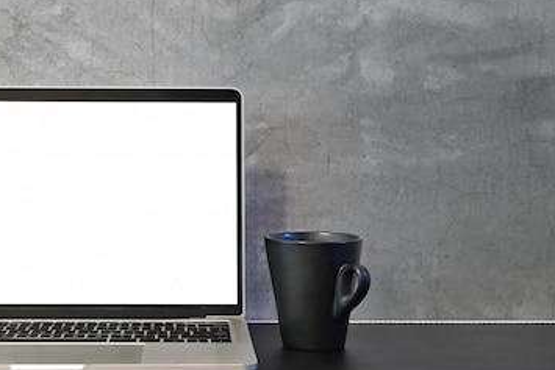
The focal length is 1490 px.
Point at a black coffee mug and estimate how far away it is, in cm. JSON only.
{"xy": [316, 286], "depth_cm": 121.8}
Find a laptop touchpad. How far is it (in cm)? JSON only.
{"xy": [50, 355], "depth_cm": 116.3}
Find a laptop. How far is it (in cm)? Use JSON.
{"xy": [68, 234], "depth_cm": 128.3}
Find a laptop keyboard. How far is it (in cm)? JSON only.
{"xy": [64, 330], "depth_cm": 123.5}
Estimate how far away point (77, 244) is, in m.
1.282
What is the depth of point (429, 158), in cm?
136.4
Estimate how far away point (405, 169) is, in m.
1.363
